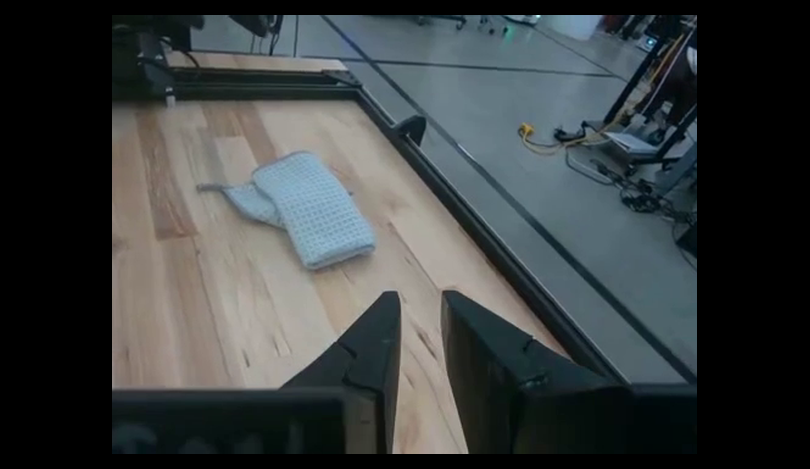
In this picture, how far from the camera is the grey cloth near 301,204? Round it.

It's 0.4 m away.

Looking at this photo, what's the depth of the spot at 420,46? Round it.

I'd say 3.9 m.

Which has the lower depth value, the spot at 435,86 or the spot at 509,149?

The spot at 509,149.

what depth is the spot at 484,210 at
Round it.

Roughly 2.1 m.

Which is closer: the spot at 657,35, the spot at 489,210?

That's the spot at 489,210.

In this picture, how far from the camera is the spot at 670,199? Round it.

Approximately 2.8 m.

